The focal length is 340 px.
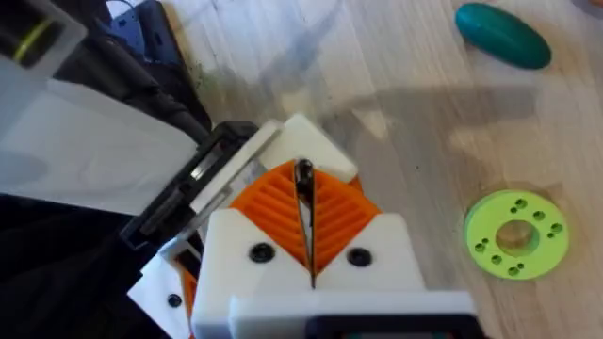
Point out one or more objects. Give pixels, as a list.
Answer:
- screw (303, 179)

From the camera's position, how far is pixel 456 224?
0.361 meters

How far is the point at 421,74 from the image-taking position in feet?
1.124

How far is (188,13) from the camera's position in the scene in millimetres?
393

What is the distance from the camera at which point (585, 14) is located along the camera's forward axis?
302 millimetres

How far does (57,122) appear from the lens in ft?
0.469

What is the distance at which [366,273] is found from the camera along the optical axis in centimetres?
12.4

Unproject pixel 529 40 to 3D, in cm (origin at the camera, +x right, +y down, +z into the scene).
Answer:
(19.1, -10.7, 29.3)

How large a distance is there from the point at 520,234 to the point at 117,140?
0.365 meters

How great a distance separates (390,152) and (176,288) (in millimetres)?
241

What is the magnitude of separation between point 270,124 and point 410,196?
0.222 metres

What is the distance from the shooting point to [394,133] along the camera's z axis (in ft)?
1.180

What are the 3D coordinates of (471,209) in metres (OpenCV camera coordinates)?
(0.168, 0.046, 0.349)

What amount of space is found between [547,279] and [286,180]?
328 millimetres

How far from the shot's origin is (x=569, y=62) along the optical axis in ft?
1.019

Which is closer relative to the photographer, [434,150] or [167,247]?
[167,247]

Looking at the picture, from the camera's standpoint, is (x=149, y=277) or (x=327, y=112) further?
(x=327, y=112)

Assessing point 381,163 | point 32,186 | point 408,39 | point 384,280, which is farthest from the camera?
point 381,163
